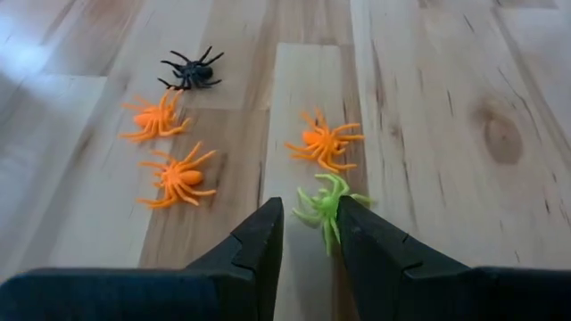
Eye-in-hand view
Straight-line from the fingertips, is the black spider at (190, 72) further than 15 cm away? no
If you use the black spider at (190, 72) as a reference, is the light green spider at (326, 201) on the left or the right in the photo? right
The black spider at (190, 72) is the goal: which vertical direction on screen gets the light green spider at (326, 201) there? up
